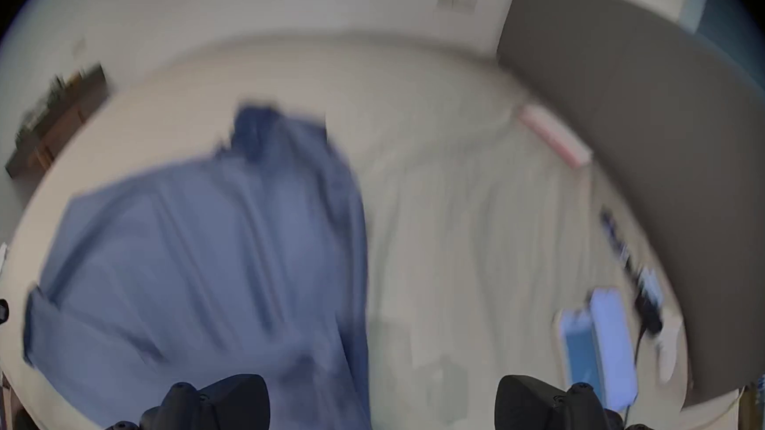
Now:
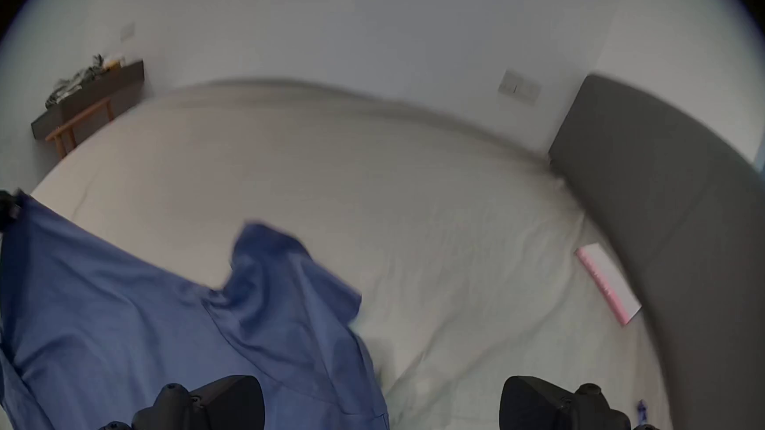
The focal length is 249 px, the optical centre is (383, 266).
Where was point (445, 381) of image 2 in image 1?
[398, 161]
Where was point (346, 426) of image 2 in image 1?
[326, 186]
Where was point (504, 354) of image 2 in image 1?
[447, 150]
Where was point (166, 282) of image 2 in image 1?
[183, 160]
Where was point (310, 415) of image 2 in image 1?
[299, 186]
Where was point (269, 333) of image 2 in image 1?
[265, 154]
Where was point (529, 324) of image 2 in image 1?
[468, 137]
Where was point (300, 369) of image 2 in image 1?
[289, 165]
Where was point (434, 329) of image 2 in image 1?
[386, 137]
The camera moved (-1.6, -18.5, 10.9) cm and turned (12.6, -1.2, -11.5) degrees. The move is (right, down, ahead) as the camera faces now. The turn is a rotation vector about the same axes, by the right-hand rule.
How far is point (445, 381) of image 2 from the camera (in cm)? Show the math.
In image 1: (398, 161)
Lens distortion: too large to triangulate
Depth ~ 24.0 cm
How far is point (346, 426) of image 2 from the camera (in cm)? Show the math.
In image 1: (326, 186)
Lens distortion: too large to triangulate
Depth ~ 19.2 cm
